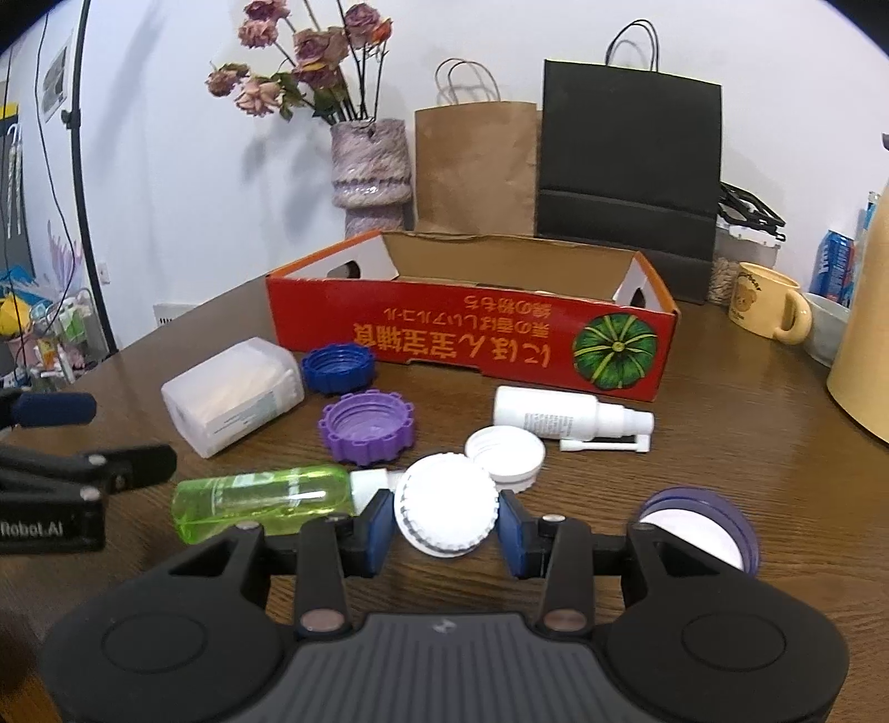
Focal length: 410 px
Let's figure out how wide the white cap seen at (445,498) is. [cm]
3.6 centimeters

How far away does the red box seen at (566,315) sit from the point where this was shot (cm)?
26.6 centimeters

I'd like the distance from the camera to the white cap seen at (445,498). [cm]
13.9 centimeters

